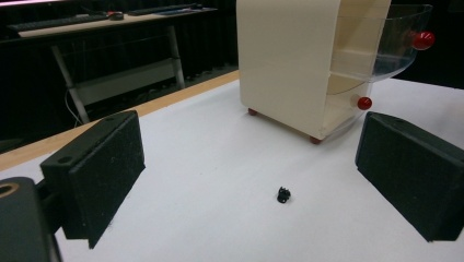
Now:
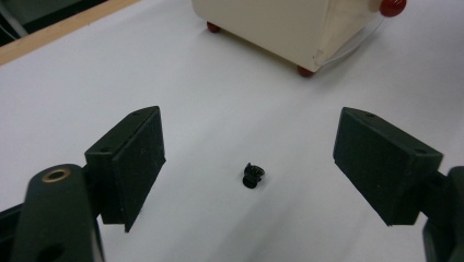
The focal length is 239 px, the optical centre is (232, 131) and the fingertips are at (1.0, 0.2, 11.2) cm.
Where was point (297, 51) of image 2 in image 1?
[308, 127]
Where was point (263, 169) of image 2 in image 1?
[290, 192]
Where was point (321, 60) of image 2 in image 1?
[325, 132]
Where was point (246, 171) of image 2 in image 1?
[280, 192]
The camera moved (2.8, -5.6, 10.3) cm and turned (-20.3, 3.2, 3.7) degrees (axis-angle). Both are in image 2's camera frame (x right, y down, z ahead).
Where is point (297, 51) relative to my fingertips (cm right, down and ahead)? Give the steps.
Same point in image 1: (308, 127)
Lens distortion: small
Corrected for the turn = (308, 127) rotated by (20.3, -3.2, -3.7) degrees = (295, 34)
Disparity in y = 34 - 51 = -17 px
Pixels from centre = 34 - 131 = -97 px
Depth = (focal length · move down - pixels from centre · move ahead) / disparity = (239 · (-5.6) - (-97) · 10.3) / (-17) = (-1338.4 - (-999.1)) / (-17) = -339.3 / (-17) = 20.0 cm
Right of the camera = (x - centre x) · depth / focal length = (297 - 232) · 20.0 / 239 = 5.4 cm
Down from the camera = (y - centre y) · depth / focal length = (51 - 131) · 20.0 / 239 = -6.7 cm
Offset = (right, down, depth) - fingertips = (5.4, -6.7, 20.0) - (1.0, 0.2, 11.2) = (4.4, -6.9, 8.8) cm
Between the fingers? no
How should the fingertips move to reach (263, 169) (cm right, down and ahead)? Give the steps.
Same point in image 1: (290, 192)
Lens distortion: small
Corrected for the turn = (290, 192) rotated by (20.3, -3.2, -3.7) degrees = (276, 102)
Disparity in y = 102 - 169 = -67 px
Pixels from centre = 102 - 131 = -29 px
Depth = (focal length · move down - pixels from centre · move ahead) / disparity = (239 · (-5.6) - (-29) · 10.3) / (-67) = (-1338.4 - (-298.7)) / (-67) = -1039.7 / (-67) = 15.5 cm
Right of the camera = (x - centre x) · depth / focal length = (263 - 232) · 15.5 / 239 = 2.0 cm
Down from the camera = (y - centre y) · depth / focal length = (169 - 131) · 15.5 / 239 = 2.5 cm
Offset = (right, down, depth) - fingertips = (2.0, 2.5, 15.5) - (1.0, 0.2, 11.2) = (1.0, 2.3, 4.3) cm
Between the fingers? no
